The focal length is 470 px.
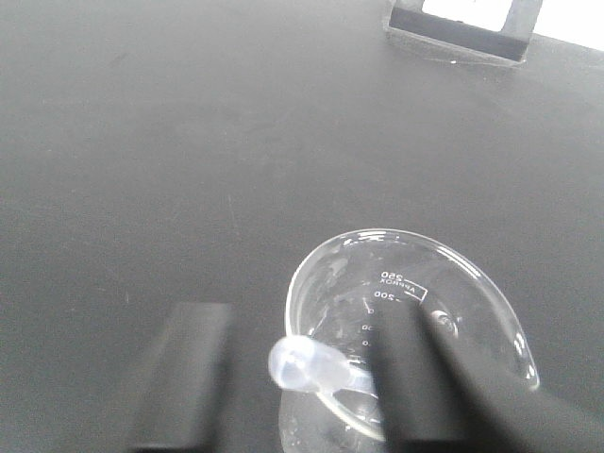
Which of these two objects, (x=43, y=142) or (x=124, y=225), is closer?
(x=124, y=225)

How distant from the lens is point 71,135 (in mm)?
348

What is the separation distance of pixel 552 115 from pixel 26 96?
461 mm

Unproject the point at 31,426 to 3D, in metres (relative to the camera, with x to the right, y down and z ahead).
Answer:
(-0.118, 0.093, 0.202)

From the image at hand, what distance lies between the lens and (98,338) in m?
0.23

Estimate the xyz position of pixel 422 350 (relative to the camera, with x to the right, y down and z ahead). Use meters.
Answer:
(0.023, 0.027, 0.090)

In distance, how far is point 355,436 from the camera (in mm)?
134

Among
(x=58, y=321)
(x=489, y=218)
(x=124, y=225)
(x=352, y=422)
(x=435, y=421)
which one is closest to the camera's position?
(x=435, y=421)

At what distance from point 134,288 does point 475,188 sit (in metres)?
0.25

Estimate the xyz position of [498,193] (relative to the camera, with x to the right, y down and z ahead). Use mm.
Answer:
(146, -14, 347)

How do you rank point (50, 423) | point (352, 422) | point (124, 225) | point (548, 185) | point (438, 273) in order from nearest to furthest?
1. point (352, 422)
2. point (438, 273)
3. point (50, 423)
4. point (124, 225)
5. point (548, 185)

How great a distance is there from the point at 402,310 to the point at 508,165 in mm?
312

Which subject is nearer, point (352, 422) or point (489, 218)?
point (352, 422)

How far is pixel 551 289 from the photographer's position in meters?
0.29

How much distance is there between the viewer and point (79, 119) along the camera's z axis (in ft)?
1.19

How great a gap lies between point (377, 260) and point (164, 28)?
0.41 metres

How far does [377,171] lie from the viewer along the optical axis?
1.147ft

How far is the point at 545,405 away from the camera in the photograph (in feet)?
0.23

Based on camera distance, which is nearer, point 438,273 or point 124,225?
point 438,273

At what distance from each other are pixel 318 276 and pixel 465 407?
99mm

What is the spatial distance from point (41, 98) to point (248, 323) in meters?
0.27

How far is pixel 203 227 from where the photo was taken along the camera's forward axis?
292mm

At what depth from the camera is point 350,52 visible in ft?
1.60
